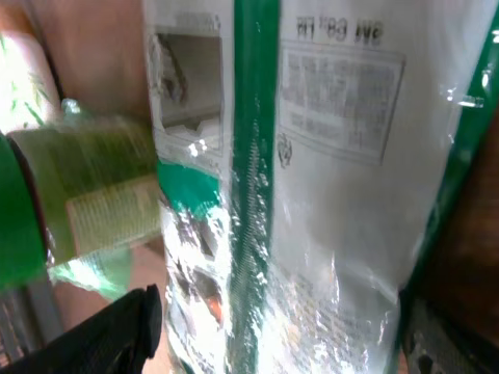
[request] how far in front of the tool tip is the pale green crinkled plastic pouch @ (324, 98), along the approach
In mm, please. Leave out the unit.
[reply] 14
[request] In the gripper frame, how far must I translate up or down so I'm aligned with the pale green crinkled plastic pouch @ (324, 98) (mm)?
[reply] 56 up
[request] Side of the pale green crinkled plastic pouch @ (324, 98) with respect to the end effector: left or right?
[reply] right
